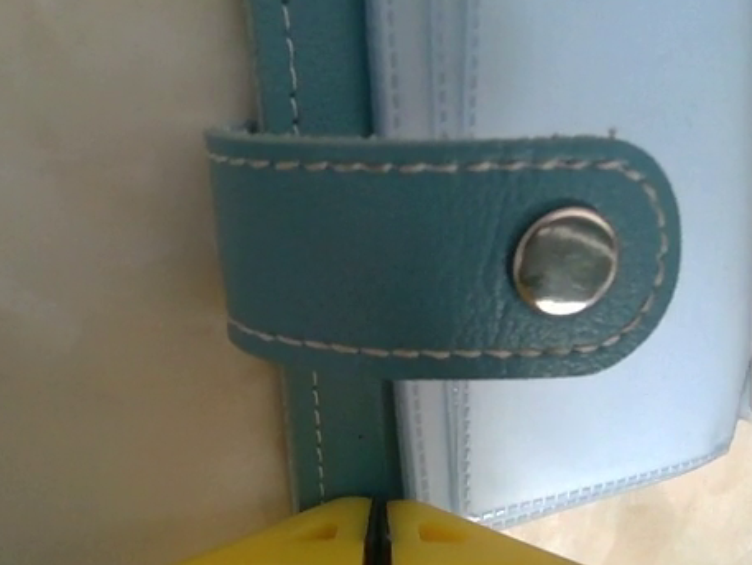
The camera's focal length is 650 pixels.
length estimate for the strap at pixel (369, 247):
4 cm
the strap at pixel (369, 247)_width:
2 cm
depth to the strap at pixel (369, 247):
6 cm
